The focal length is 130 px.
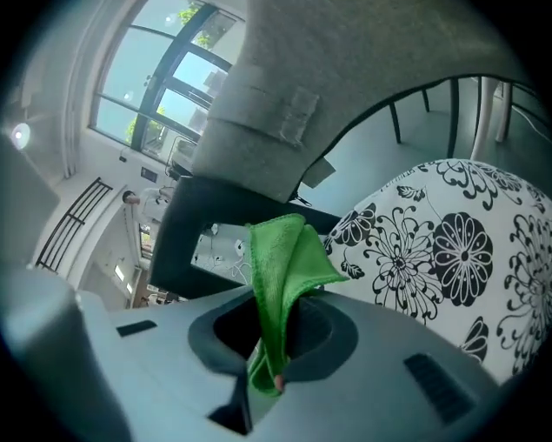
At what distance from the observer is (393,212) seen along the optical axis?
11.8 centimetres

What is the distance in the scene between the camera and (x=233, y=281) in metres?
0.141

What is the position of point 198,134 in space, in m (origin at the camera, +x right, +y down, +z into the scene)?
(-1.648, -1.840, 2.245)

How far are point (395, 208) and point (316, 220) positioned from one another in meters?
0.105

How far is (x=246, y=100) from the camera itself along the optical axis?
0.080 m

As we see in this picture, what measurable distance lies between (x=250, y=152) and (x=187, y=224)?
8.5cm

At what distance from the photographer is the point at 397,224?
0.111 metres

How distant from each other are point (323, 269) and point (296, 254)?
0.024m

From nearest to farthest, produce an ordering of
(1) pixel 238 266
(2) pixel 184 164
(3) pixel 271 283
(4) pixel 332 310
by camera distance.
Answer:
(4) pixel 332 310 < (3) pixel 271 283 < (1) pixel 238 266 < (2) pixel 184 164

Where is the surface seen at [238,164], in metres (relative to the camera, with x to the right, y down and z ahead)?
(-0.034, -0.051, 0.110)

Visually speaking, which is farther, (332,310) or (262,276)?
(262,276)

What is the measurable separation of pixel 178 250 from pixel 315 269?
0.388ft

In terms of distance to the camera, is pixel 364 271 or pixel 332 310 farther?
pixel 364 271

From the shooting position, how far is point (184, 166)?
2242 millimetres

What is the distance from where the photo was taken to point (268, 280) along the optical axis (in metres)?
0.085

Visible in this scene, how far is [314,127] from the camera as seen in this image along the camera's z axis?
0.350 feet

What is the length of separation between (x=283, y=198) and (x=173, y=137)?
3533 mm

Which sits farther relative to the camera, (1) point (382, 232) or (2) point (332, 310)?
(1) point (382, 232)

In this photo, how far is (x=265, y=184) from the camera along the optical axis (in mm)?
129

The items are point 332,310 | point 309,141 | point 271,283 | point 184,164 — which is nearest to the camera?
point 332,310

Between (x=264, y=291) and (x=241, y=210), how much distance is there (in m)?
0.079

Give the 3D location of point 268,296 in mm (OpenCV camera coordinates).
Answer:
(-5, 50, 80)

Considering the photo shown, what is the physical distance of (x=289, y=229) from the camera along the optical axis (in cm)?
10.1
